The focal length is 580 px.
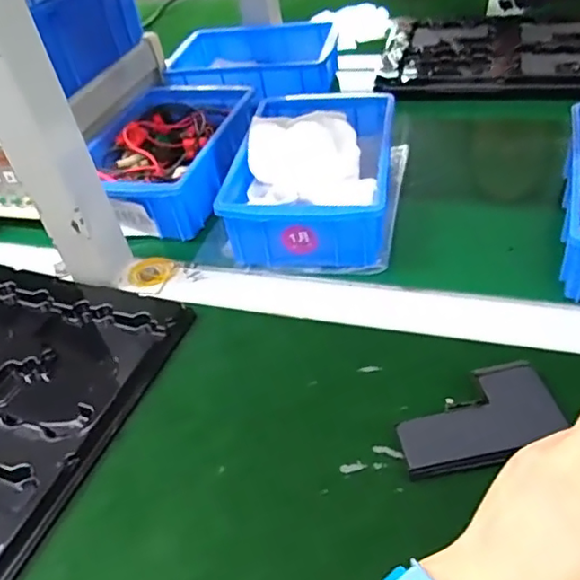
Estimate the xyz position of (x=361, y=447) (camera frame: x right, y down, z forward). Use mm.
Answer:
(44, 97, 359)

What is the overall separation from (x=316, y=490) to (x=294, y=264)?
8.03 inches

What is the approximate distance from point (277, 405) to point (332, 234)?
14.7 centimetres

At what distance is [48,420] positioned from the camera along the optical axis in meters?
0.398

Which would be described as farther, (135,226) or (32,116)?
(135,226)

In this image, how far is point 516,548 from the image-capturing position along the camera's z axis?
23.7 centimetres

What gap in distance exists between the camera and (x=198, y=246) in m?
0.535

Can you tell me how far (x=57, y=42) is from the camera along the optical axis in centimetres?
53.7

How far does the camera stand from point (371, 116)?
0.575m

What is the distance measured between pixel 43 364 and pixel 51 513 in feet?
0.406

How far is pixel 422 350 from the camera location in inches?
15.95

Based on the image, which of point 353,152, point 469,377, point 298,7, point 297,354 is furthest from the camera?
point 298,7

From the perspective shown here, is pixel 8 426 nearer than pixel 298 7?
Yes

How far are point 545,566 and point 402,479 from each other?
113 millimetres

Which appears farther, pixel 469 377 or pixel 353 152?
pixel 353 152

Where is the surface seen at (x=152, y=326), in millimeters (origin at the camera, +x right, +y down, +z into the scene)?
(-104, 27, 441)

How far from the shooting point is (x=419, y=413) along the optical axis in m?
0.365

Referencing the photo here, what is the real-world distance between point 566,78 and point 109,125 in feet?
1.644

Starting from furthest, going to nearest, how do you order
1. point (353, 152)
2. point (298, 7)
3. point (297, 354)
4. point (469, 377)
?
point (298, 7), point (353, 152), point (297, 354), point (469, 377)

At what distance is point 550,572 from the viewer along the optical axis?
8.97 inches

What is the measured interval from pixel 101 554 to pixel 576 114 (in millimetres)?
497

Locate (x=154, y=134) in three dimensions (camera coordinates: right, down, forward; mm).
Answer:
(-141, -163, 610)

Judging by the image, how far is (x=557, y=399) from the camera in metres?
0.352
